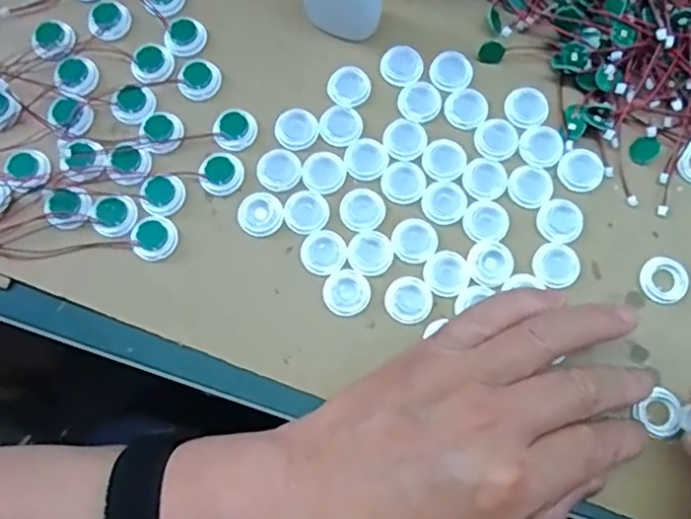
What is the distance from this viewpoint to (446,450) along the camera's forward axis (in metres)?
0.25

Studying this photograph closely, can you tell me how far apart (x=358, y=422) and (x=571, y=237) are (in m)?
0.14

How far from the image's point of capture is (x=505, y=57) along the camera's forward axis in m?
0.35

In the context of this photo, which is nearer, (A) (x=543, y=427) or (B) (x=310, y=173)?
(A) (x=543, y=427)

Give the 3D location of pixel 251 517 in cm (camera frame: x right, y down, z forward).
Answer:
(-3.7, 10.3, 26.1)

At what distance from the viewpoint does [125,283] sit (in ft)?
1.08

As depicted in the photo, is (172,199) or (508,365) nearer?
(508,365)

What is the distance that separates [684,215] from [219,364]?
24.6 cm

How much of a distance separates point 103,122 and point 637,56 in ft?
0.93

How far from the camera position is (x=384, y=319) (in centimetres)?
32.1

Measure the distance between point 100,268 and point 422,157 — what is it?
0.17 meters

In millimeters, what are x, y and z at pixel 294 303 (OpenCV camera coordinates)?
(-25, 22, 323)

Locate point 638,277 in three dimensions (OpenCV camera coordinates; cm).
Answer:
(14.6, 0.9, 32.0)

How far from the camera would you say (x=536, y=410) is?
0.844 feet

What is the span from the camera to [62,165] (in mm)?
331

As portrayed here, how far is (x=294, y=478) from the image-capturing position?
0.27 meters

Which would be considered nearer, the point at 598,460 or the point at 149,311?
the point at 598,460

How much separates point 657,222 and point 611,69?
0.271 feet

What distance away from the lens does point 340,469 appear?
26.8 cm

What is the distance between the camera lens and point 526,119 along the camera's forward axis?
1.118ft

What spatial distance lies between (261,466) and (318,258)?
0.10m
